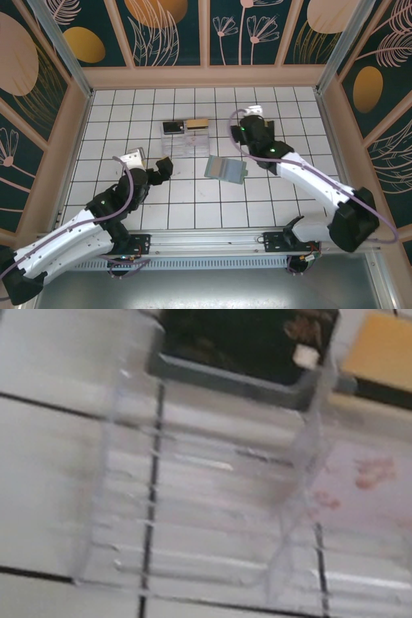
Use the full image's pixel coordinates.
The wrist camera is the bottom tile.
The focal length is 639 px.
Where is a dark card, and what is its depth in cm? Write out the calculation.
Location: (242, 340)
Opposite edges: (158, 312), (328, 355)
Span in the image = √((328 − 158)² + (355 − 312)²) = 175 px
Actual span ≈ 8.5 cm
Depth = focal length × actual span / span in the image = 639 × 8.5 / 175 = 31.0 cm
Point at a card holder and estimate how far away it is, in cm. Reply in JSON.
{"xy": [366, 563], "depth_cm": 37.5}
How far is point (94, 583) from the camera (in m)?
0.30
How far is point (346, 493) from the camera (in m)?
0.33
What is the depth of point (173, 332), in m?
0.29
